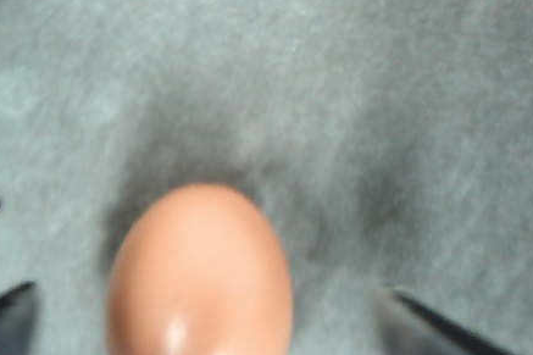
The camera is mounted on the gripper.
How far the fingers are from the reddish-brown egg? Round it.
roughly 0.01 metres
